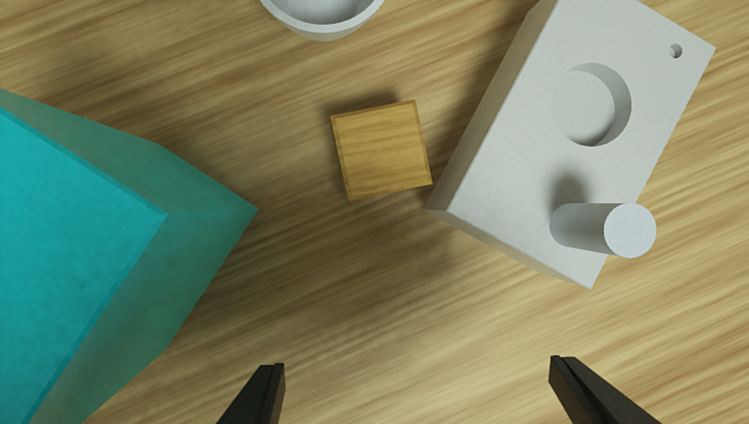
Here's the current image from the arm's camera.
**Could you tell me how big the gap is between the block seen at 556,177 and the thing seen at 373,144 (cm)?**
0.6

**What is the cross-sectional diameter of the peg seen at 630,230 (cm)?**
1.4

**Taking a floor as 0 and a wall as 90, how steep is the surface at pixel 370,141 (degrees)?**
0

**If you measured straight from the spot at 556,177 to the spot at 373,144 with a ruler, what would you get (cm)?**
6.0

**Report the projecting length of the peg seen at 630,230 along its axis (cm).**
3.4

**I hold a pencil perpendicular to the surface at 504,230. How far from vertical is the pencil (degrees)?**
0

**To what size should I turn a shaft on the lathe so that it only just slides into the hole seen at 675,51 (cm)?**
0.5

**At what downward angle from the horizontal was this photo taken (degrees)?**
85

